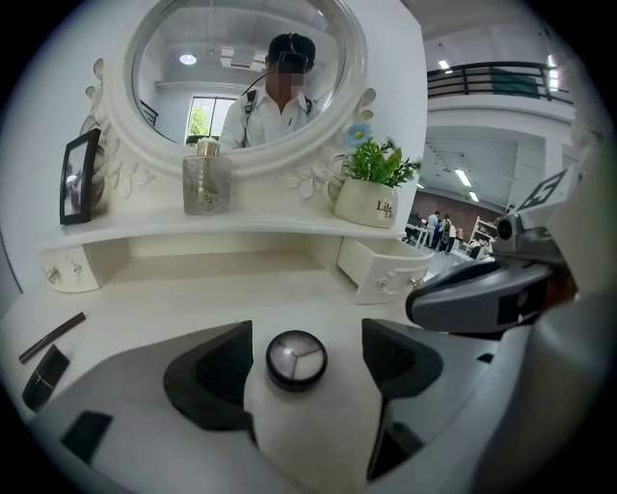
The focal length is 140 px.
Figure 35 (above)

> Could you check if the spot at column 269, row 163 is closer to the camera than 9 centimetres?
No
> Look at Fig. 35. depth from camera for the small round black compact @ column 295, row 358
10 centimetres
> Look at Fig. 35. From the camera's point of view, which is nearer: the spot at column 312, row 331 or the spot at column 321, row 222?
The spot at column 312, row 331
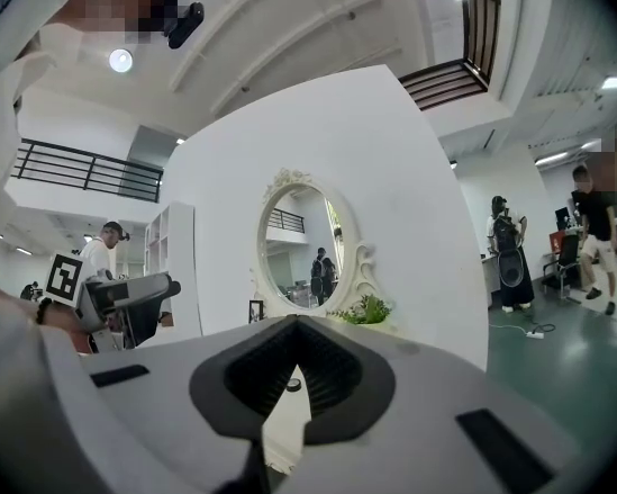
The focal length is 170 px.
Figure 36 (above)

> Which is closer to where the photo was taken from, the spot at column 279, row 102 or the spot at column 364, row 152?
The spot at column 364, row 152
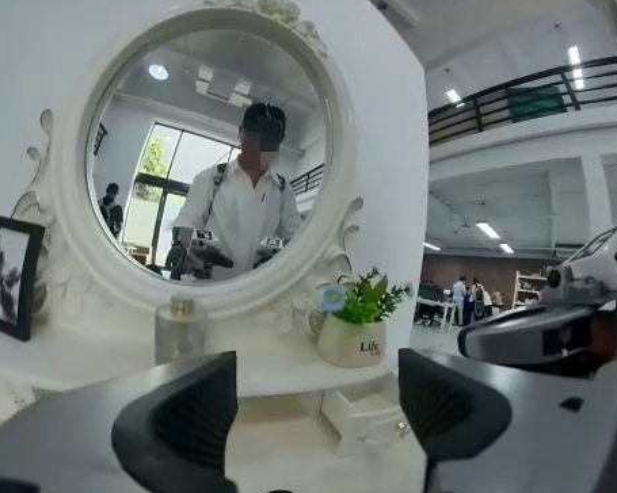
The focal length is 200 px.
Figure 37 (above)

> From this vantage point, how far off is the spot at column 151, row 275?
27 centimetres
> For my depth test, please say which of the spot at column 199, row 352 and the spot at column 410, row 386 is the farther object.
The spot at column 199, row 352
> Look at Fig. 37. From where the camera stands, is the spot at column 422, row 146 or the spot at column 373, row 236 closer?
The spot at column 373, row 236
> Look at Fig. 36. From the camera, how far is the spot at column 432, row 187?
51 centimetres
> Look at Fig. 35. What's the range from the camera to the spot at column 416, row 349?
4 centimetres
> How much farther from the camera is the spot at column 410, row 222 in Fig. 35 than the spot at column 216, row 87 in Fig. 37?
389 centimetres
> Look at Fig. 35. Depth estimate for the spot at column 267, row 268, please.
25 centimetres
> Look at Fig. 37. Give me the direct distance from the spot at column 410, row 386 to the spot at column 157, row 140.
46 centimetres
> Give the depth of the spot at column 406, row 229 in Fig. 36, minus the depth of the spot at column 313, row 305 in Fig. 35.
38 centimetres
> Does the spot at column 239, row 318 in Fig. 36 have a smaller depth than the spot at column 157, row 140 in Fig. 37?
No
